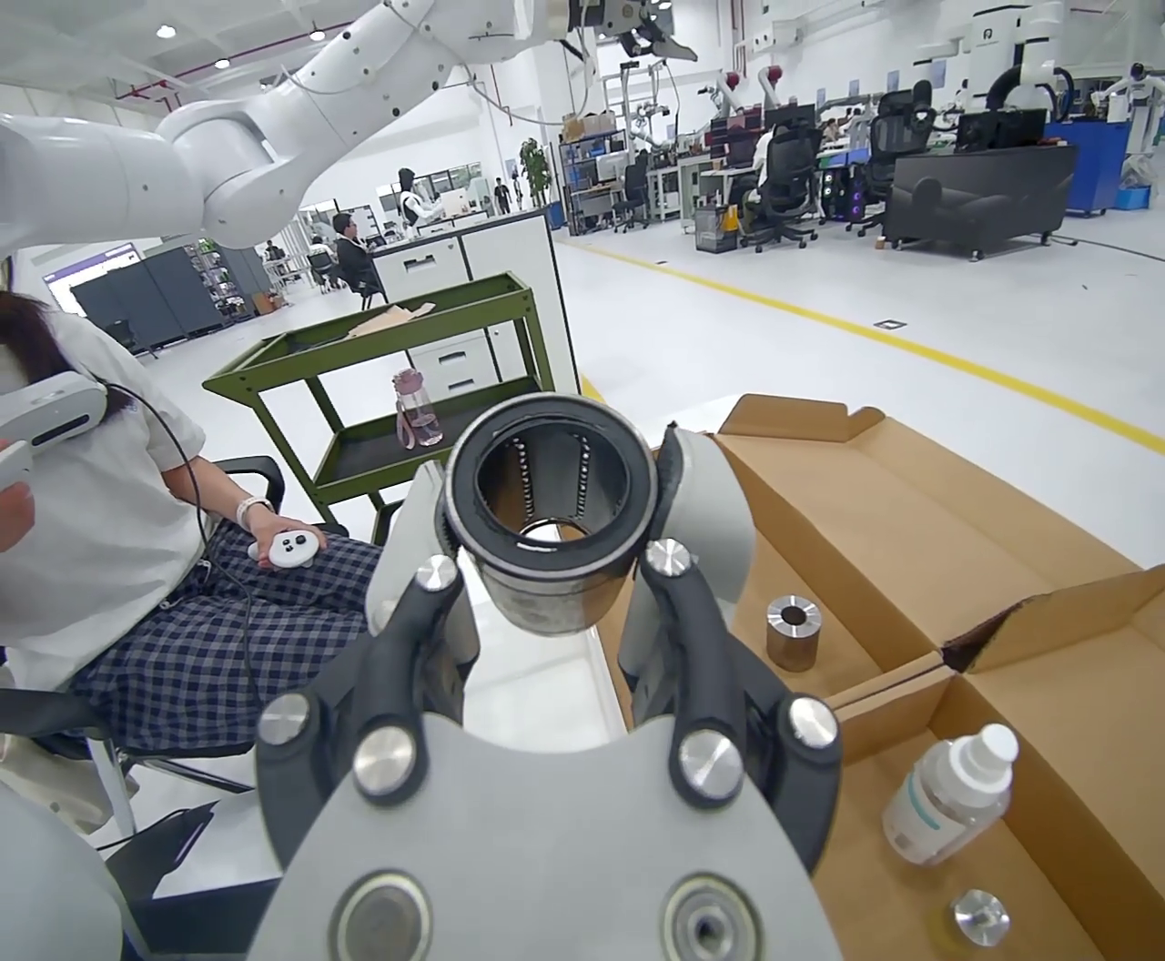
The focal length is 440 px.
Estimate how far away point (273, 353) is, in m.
1.045
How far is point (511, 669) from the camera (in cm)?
40.4
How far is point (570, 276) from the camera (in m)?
4.734
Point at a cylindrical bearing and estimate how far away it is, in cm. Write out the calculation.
Location: (556, 592)
Edges: (472, 558), (652, 452)
Size in pixels = √((652 − 472)² + (558 − 452)²) = 209 px
True size ≈ 5.0 cm
Depth = focal length × true size / size in pixels = 440 × 5.0 / 209 = 10.5 cm
